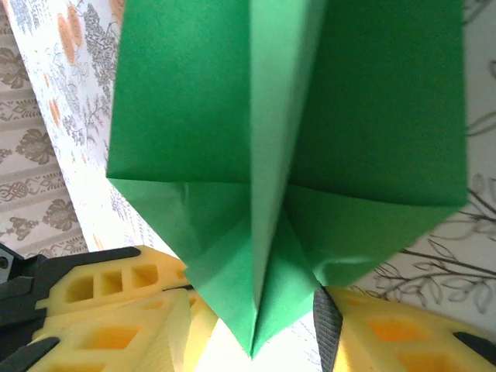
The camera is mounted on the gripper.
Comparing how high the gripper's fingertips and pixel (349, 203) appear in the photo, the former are lower.
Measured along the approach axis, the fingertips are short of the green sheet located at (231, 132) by 1.8 centimetres.
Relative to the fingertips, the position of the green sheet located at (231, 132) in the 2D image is higher.
